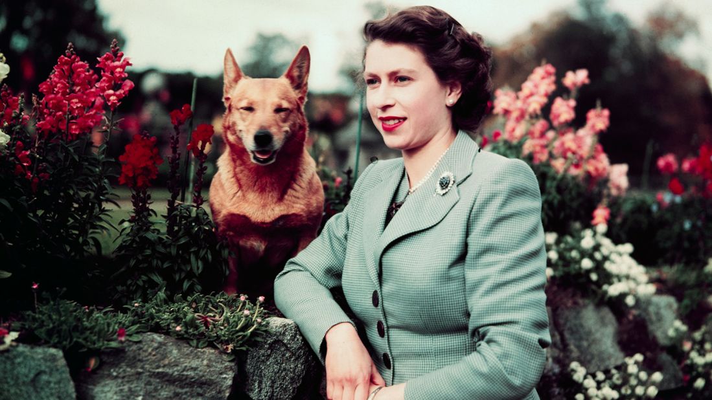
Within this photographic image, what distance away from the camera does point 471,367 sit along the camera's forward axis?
82.4 inches

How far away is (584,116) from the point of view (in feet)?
106

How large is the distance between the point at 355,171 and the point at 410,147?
1.83 meters

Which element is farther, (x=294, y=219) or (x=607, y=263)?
(x=607, y=263)

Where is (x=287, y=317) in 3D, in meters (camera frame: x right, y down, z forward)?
(-0.31, 0.52, 2.73)

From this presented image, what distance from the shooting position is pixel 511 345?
2.04 m

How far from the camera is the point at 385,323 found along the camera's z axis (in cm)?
241

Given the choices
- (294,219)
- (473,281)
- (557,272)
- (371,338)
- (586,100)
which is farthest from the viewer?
(586,100)

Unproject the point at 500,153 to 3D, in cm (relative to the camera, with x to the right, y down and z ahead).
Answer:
(126, -41, 536)

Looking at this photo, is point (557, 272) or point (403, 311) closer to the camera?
point (403, 311)

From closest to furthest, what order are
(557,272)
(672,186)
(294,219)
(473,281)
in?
(473,281)
(294,219)
(557,272)
(672,186)

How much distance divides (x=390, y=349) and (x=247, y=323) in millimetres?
635

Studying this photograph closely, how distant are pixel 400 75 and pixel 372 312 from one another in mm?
944

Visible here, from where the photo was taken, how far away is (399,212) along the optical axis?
243cm

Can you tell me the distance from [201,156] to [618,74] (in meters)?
35.8

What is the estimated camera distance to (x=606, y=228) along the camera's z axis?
209 inches

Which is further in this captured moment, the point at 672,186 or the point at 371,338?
the point at 672,186

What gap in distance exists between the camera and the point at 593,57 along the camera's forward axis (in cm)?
3384

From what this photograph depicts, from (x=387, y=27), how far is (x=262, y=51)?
1023 centimetres

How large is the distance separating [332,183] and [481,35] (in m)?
2.24

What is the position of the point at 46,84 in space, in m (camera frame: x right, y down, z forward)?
(-1.42, -0.53, 2.82)

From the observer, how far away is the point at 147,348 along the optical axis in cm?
238

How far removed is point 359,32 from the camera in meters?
2.72
